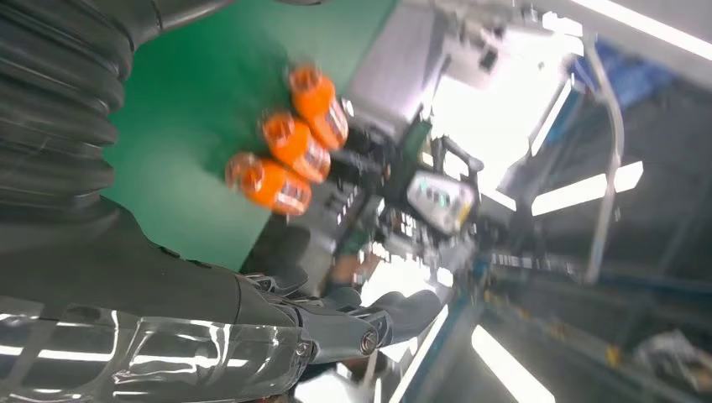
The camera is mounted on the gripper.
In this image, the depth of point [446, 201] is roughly 1.57 m.
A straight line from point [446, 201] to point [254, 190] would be 1.19 m long.
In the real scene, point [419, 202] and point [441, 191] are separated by 0.11 m, point to point.
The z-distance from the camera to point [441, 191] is 1.59 m.
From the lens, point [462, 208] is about 1.56 m away.
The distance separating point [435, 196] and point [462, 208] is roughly 0.13 m.
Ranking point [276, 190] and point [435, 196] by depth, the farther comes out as point [435, 196].
